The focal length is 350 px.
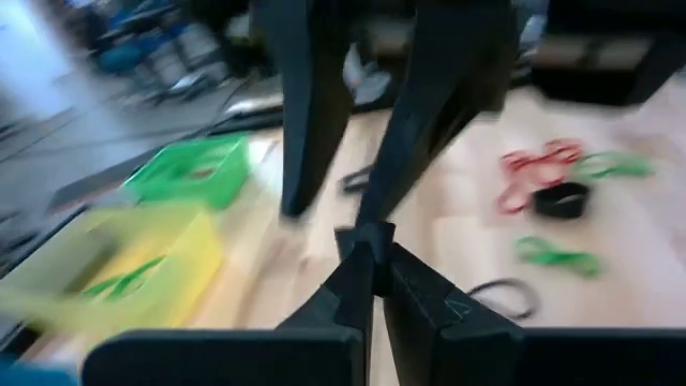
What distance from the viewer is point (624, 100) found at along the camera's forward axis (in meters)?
0.12

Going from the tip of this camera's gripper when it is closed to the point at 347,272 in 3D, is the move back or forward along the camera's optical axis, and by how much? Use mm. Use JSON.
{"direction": "back", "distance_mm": 27}

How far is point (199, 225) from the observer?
1.129 feet

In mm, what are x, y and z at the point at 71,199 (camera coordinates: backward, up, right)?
(-2765, -31, -2211)

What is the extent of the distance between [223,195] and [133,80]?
524.8cm

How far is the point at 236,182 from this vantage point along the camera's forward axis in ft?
1.58

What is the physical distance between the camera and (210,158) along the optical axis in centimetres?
53.9

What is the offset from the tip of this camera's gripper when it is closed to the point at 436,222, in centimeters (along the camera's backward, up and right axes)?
(-23.6, -0.7, 8.0)

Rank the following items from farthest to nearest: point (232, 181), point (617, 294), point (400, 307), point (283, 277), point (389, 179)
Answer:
point (232, 181) → point (283, 277) → point (617, 294) → point (389, 179) → point (400, 307)

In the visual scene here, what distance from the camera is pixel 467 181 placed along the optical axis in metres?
0.38

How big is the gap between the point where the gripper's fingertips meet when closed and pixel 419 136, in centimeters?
4.0

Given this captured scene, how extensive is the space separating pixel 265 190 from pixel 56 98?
603.7 centimetres

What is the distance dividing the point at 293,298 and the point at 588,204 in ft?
0.93

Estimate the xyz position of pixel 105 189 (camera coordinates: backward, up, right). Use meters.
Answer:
(-2.769, 0.056, -1.934)

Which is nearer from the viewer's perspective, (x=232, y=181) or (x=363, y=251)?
(x=363, y=251)

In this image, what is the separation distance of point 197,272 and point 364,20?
0.29 metres

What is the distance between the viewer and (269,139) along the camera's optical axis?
61.0 cm

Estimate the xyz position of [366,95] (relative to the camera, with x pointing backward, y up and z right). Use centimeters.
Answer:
(-59.7, 17.2, 3.4)

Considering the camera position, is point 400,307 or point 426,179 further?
point 426,179

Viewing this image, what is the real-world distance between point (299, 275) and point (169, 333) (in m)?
0.31

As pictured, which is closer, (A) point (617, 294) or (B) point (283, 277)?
(A) point (617, 294)

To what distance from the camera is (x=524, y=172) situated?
373 mm

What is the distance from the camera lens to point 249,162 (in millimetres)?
518

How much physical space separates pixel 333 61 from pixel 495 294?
220 millimetres

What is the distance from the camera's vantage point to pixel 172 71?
4773 millimetres

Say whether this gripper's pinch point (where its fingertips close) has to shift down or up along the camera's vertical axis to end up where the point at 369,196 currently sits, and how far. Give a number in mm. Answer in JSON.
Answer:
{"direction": "up", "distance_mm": 19}

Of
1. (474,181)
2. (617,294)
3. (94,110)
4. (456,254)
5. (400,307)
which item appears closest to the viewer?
(400,307)
